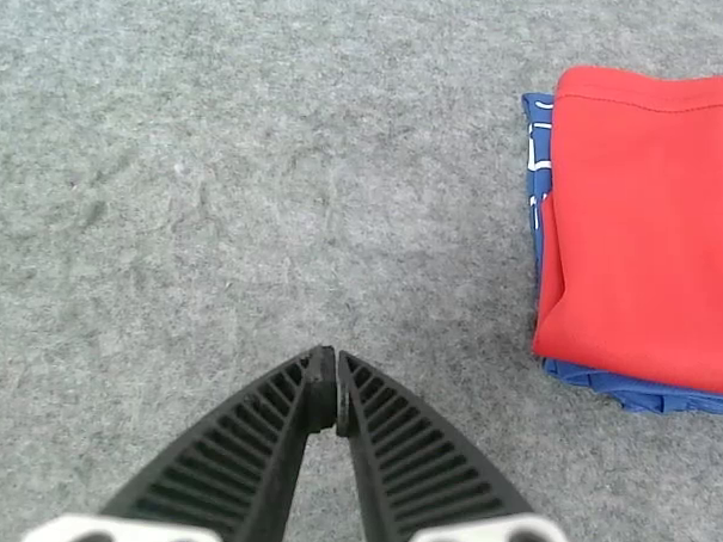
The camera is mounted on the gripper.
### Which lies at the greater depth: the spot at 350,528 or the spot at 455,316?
The spot at 455,316 is farther.

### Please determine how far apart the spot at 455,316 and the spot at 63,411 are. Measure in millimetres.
I get 167 millimetres.

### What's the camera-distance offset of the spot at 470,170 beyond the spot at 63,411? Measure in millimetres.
59 millimetres, approximately.

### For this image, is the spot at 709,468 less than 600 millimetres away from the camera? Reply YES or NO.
YES

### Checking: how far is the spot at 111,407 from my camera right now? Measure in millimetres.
217 millimetres, roughly.

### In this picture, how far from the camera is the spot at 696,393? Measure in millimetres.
Looks like 214 millimetres.

